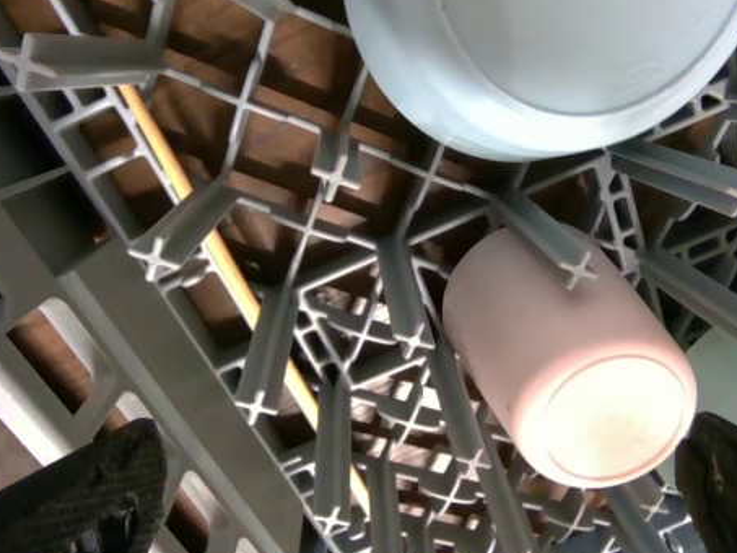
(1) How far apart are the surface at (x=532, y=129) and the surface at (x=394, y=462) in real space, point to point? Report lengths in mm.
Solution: It's about 202 mm.
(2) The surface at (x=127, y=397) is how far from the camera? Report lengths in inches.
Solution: It's 7.6 in away.
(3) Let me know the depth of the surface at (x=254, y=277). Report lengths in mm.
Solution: Roughly 245 mm from the viewpoint.
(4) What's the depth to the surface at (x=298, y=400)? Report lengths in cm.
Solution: Around 25.2 cm.
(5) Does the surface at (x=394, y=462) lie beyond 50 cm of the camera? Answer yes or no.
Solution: No
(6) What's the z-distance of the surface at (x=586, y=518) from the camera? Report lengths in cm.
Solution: It's about 28.2 cm away.
